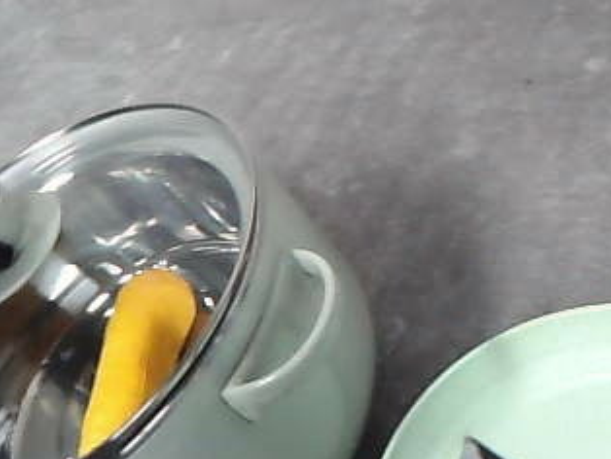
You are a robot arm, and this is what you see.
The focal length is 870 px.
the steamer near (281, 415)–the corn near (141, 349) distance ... 0.109 metres
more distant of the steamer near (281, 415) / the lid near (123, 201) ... The lid
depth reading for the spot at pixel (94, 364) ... 0.521 metres
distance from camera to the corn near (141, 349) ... 0.440 metres
